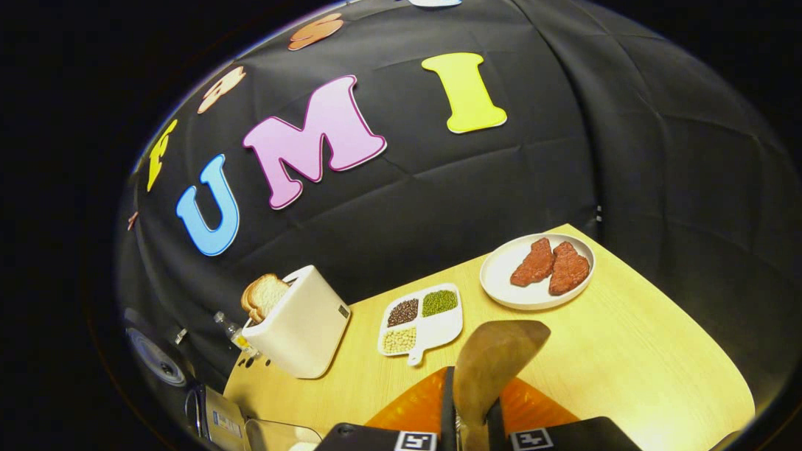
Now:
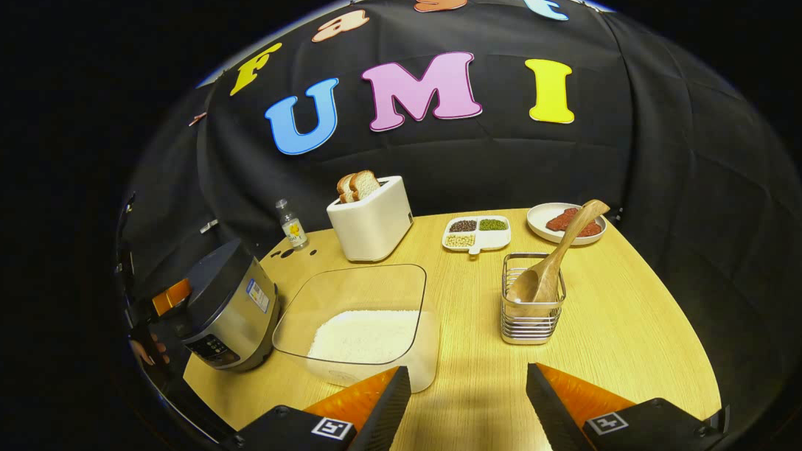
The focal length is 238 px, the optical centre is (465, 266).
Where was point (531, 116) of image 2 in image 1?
[451, 129]
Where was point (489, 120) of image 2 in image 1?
[399, 153]
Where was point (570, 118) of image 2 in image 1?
[501, 117]
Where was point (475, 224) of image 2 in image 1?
[417, 305]
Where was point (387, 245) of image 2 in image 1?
[321, 360]
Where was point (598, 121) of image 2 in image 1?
[536, 111]
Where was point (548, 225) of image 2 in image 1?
[512, 281]
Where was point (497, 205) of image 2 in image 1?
[450, 259]
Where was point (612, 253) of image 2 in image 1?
[618, 302]
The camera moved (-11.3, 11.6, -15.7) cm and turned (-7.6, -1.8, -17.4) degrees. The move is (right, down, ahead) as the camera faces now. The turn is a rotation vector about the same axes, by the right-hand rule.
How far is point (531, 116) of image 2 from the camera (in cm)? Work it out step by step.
In image 1: (451, 129)
Lens distortion: too large to triangulate
Estimated depth ≈ 59.6 cm
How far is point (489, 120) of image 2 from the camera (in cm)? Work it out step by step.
In image 1: (399, 153)
Lens distortion: too large to triangulate
Estimated depth ≈ 60.5 cm
